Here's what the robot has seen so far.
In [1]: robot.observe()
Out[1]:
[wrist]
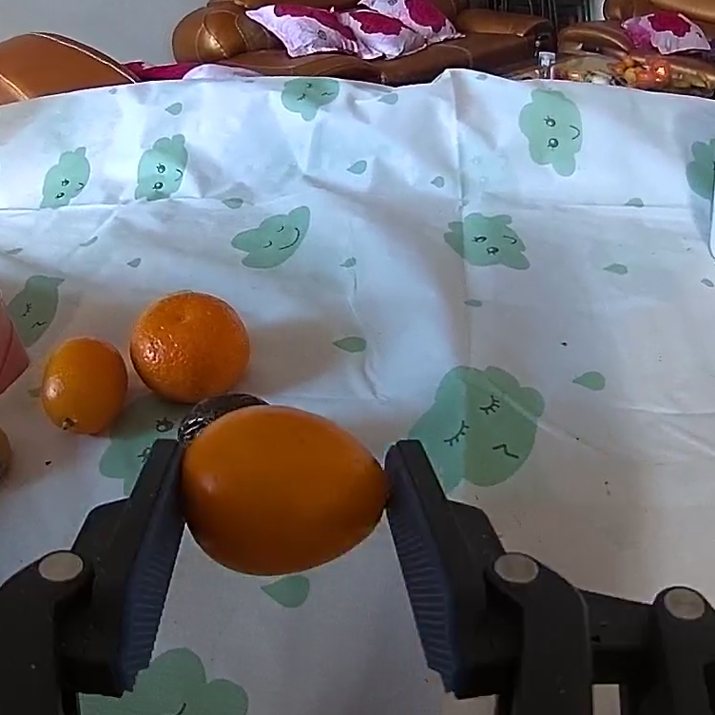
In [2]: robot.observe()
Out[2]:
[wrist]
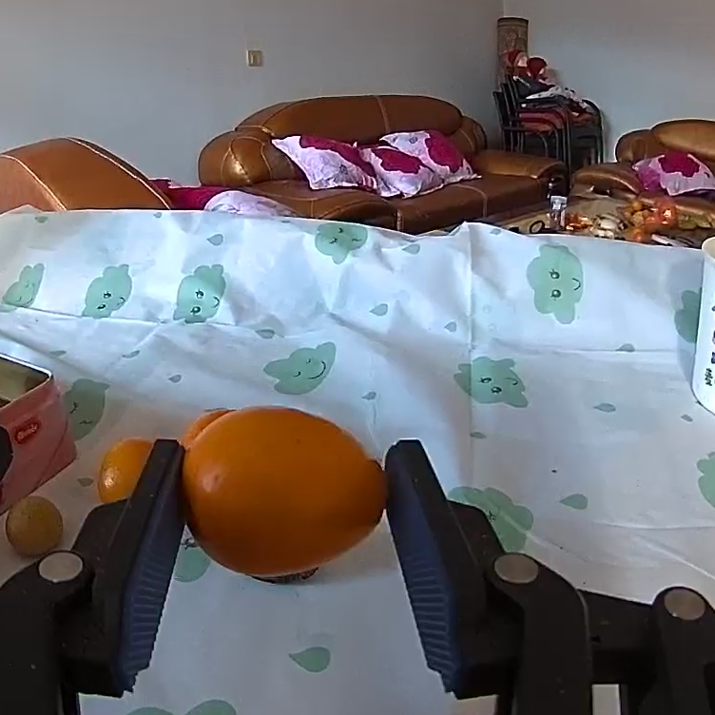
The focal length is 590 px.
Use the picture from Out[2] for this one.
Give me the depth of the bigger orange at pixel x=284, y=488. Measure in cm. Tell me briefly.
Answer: Looks like 10.0cm.
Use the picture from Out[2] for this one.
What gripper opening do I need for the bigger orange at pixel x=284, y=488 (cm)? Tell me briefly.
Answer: Around 3.8cm across.
